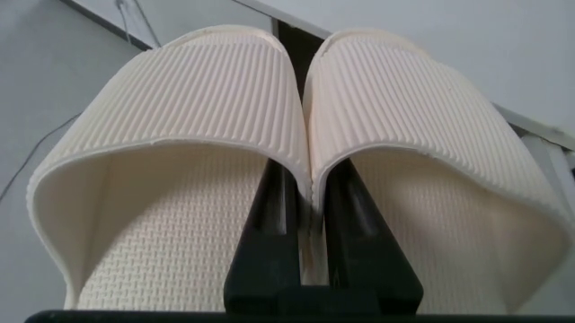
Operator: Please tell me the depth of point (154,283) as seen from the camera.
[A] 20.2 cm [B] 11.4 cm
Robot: [B]
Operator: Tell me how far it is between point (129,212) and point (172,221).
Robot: 2.0 cm
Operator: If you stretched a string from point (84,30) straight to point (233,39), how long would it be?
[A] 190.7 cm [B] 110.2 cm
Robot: [A]
